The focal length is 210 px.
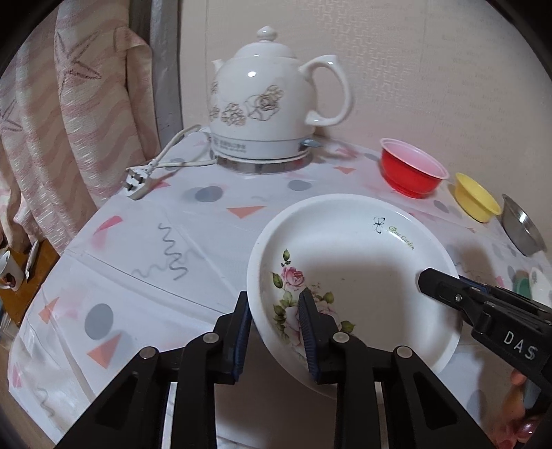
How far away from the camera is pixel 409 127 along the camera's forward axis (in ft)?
0.988

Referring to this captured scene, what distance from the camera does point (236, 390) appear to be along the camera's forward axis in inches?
3.79

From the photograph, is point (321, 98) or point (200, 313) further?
point (321, 98)

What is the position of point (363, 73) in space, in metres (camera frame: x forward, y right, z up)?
(0.256, 0.153, 0.288)

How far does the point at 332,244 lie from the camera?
0.159 m

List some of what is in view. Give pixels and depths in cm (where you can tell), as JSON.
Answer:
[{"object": "striped curtain", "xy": [69, 120]}, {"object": "table", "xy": [172, 241], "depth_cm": 16.8}, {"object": "white deep plate", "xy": [362, 276], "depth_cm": 14.7}, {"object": "red bowl", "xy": [410, 172], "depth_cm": 21.6}, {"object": "yellow bowl", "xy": [474, 202]}, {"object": "white ceramic kettle", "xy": [272, 103], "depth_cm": 19.5}]

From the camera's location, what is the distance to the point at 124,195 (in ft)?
0.704

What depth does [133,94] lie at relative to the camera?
26.8cm

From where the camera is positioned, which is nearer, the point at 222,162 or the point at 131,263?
the point at 131,263

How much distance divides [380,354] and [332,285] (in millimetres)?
75

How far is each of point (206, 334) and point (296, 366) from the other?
0.043 meters

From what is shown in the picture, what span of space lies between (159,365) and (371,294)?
137 millimetres

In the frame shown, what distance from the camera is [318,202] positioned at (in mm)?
158

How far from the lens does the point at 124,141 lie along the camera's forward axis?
0.297 m

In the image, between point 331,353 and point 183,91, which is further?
point 183,91

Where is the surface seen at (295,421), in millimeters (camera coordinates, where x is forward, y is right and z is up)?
(85, 12, -99)

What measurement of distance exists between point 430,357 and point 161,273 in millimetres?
196

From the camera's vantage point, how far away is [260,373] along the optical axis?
104 millimetres
